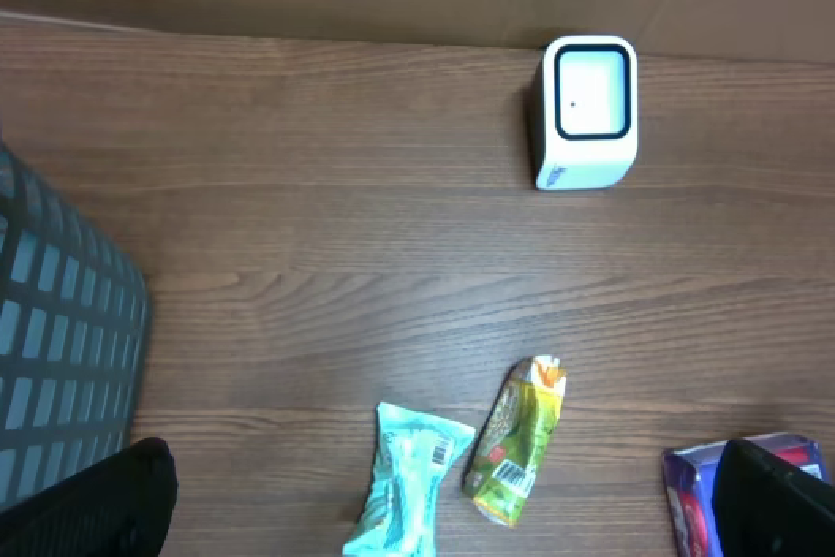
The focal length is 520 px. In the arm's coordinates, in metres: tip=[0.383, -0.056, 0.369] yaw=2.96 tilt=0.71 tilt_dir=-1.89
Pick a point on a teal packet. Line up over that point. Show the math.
Teal packet: pixel (424, 440)
Where the gripper would land: (387, 425)
Error right in the image ≈ 0.032 m
Error up in the image ≈ -0.012 m
Image right, in the arm's axes = (cos(yaw), sin(yaw)) = (cos(2.96), sin(2.96)) = (-0.984, 0.181)
Image up, in the arm's axes = (-sin(yaw), cos(yaw)) = (-0.181, -0.984)
Move = error right × image right + error up × image up = 0.032 × (-0.984, 0.181) + (-0.012) × (-0.181, -0.984) = (-0.029, 0.018) m
Goal = tip + move = (0.383, -0.056) + (-0.029, 0.018) = (0.354, -0.038) m
Length of the move = √((-0.029)² + 0.018²) = 0.034 m
Lined up already (within 0.02 m)? 0.034 ≥ 0.02, so no
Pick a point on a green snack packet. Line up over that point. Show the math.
Green snack packet: pixel (505, 467)
Where the gripper would land: (387, 425)
Error right in the image ≈ 0.094 m
Error up in the image ≈ -0.031 m
Image right, in the arm's axes = (cos(yaw), sin(yaw)) = (cos(2.96), sin(2.96)) = (-0.984, 0.181)
Image up, in the arm's axes = (-sin(yaw), cos(yaw)) = (-0.181, -0.984)
Move = error right × image right + error up × image up = 0.094 × (-0.984, 0.181) + (-0.031) × (-0.181, -0.984) = (-0.087, 0.048) m
Goal = tip + move = (0.383, -0.056) + (-0.087, 0.048) = (0.296, -0.008) m
Length of the move = √((-0.087)² + 0.048²) = 0.099 m
Lined up already (within 0.02 m)? 0.099 ≥ 0.02, so no
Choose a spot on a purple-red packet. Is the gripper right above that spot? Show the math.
Purple-red packet: pixel (688, 464)
Where the gripper would land: (387, 425)
Error right in the image ≈ 0.256 m
Error up in the image ≈ -0.031 m
Image right, in the arm's axes = (cos(yaw), sin(yaw)) = (cos(2.96), sin(2.96)) = (-0.984, 0.181)
Image up, in the arm's axes = (-sin(yaw), cos(yaw)) = (-0.181, -0.984)
Move = error right × image right + error up × image up = 0.256 × (-0.984, 0.181) + (-0.031) × (-0.181, -0.984) = (-0.246, 0.077) m
Goal = tip + move = (0.383, -0.056) + (-0.246, 0.077) = (0.137, 0.021) m
Length of the move = √((-0.246)² + 0.077²) = 0.258 m
Lined up (within 0.02 m)? 0.258 ≥ 0.02, so no
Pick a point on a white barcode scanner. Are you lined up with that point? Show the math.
White barcode scanner: pixel (582, 102)
Where the gripper would land: (387, 425)
Error right in the image ≈ 0.167 m
Error up in the image ≈ 0.286 m
Image right, in the arm's axes = (cos(yaw), sin(yaw)) = (cos(2.96), sin(2.96)) = (-0.984, 0.181)
Image up, in the arm's axes = (-sin(yaw), cos(yaw)) = (-0.181, -0.984)
Move = error right × image right + error up × image up = 0.167 × (-0.984, 0.181) + 0.286 × (-0.181, -0.984) = (-0.216, -0.251) m
Goal = tip + move = (0.383, -0.056) + (-0.216, -0.251) = (0.167, -0.307) m
Length of the move = √((-0.216)² + (-0.251)²) = 0.331 m
Lined up (within 0.02 m)? 0.331 ≥ 0.02, so no
